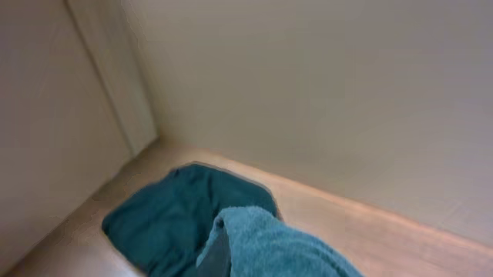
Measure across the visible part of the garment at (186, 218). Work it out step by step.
Physical size ≈ 29.2 cm
Edges: (130, 261), (239, 178)
Size in pixels = √((239 - 130)² + (261 - 178)²) = 137 px
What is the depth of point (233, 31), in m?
0.495
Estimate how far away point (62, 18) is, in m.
0.515
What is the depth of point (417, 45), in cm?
37.2
